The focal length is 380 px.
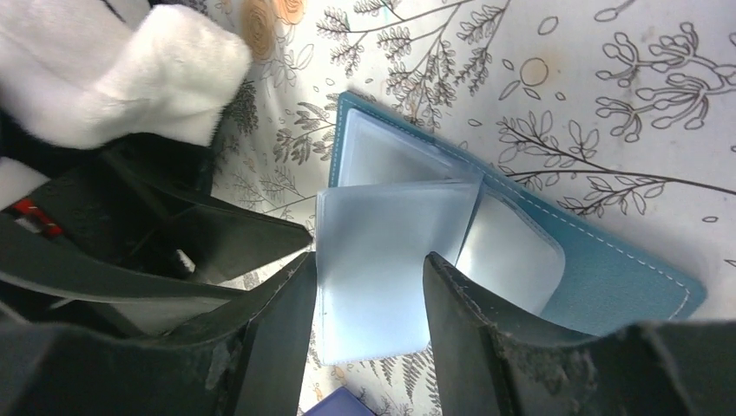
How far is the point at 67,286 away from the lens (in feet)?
0.450

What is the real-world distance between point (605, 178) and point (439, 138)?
64 mm

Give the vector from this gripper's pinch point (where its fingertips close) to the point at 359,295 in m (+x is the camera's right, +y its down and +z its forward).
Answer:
(-0.004, 0.016, 0.005)

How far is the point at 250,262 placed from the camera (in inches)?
8.91

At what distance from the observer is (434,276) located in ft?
0.399

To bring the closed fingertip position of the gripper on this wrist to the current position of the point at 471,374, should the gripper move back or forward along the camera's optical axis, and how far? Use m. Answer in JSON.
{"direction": "back", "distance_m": 0.074}

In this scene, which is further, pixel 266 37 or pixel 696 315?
pixel 266 37

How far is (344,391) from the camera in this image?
291 millimetres

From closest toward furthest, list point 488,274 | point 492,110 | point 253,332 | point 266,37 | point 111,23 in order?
1. point 253,332
2. point 492,110
3. point 488,274
4. point 111,23
5. point 266,37

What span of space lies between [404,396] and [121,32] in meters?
0.264

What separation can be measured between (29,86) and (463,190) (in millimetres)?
207

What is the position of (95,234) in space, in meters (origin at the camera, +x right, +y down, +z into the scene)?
(-0.135, 0.011, 0.182)

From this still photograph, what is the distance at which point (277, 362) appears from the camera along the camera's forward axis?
0.087 metres

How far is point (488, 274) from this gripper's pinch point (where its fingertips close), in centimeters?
5.2

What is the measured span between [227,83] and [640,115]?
202 mm

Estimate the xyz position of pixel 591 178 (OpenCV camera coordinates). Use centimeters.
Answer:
(7.0, -1.1, 11.9)

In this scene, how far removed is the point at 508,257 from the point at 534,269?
1.1 centimetres

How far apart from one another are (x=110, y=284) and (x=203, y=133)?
0.377 feet

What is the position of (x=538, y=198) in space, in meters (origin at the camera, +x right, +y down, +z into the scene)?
(0.060, -0.005, 0.134)

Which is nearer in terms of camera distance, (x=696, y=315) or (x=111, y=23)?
(x=696, y=315)

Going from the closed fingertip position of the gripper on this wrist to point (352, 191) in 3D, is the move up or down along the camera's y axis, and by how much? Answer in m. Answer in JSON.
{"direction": "up", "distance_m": 0.025}

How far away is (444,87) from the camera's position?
147 mm

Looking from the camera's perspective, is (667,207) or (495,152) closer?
(667,207)

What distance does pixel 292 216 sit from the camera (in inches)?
10.56

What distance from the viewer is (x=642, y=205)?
0.364ft

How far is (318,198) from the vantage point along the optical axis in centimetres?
13.2

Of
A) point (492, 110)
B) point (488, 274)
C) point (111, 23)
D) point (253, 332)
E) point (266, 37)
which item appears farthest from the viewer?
point (266, 37)
